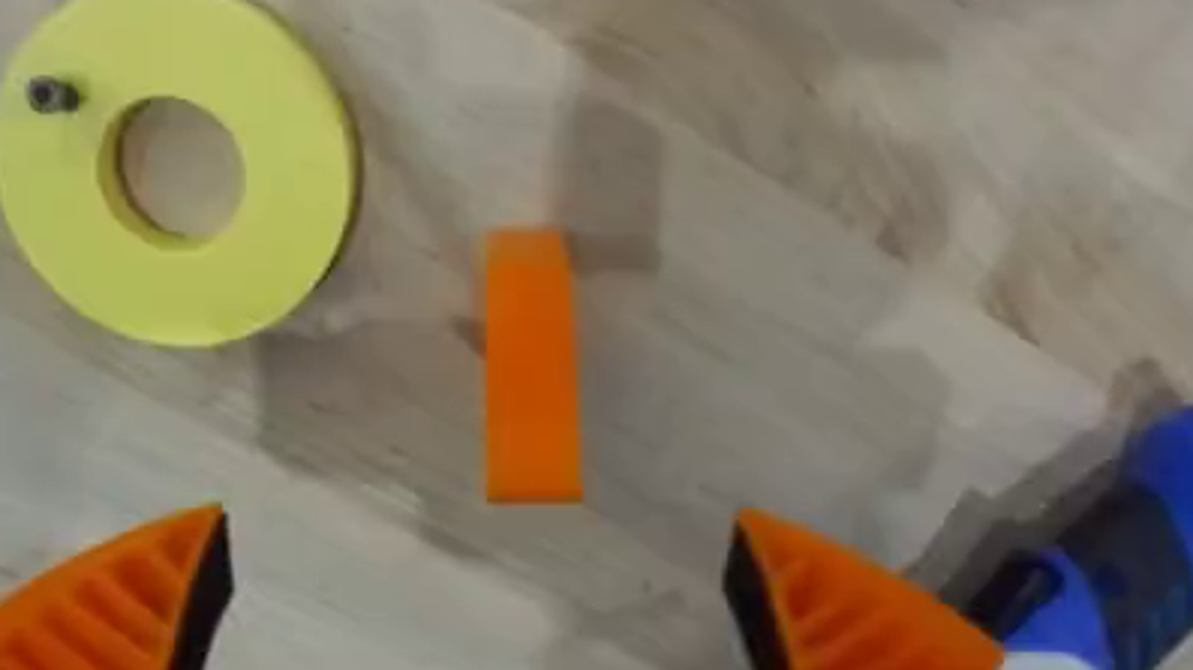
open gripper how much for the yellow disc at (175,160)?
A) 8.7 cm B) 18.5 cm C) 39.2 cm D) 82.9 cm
A
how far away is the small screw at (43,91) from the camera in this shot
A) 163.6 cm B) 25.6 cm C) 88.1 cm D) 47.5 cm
B
